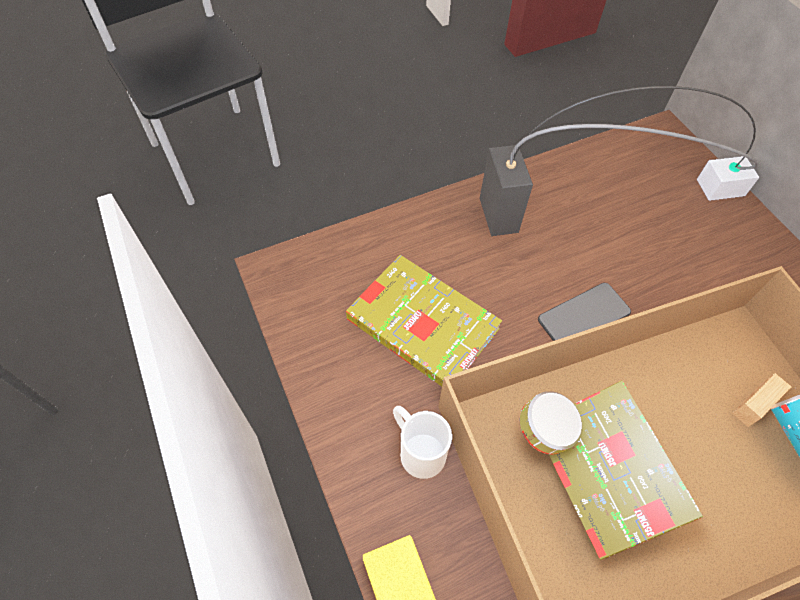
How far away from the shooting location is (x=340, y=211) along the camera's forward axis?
233.9 cm

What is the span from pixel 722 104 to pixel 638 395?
65.8cm

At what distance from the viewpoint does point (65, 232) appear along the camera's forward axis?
2.269 m

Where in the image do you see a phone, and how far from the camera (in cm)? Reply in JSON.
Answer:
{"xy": [584, 312], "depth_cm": 105.8}

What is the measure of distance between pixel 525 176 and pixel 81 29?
2.813 metres

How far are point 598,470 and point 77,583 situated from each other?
1521 millimetres

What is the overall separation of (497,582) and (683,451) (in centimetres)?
36.1

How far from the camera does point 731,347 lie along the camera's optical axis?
1031 mm

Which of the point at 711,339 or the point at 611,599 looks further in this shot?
the point at 711,339

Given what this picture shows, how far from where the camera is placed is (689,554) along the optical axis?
85.6cm

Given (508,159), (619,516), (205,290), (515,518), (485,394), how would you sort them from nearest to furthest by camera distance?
1. (619,516)
2. (515,518)
3. (485,394)
4. (508,159)
5. (205,290)

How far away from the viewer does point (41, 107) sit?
2.625 meters

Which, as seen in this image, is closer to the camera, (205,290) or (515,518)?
(515,518)

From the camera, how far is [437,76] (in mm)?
2765

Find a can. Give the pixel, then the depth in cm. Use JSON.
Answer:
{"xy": [551, 423], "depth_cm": 83.3}

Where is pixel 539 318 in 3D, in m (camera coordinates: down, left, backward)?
(0.033, -0.247, -1.051)

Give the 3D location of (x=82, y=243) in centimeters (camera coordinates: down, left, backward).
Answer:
(-21.4, 120.0, -224.3)

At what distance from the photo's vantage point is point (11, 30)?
2.904 metres

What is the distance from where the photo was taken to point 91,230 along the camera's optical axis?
7.466 ft
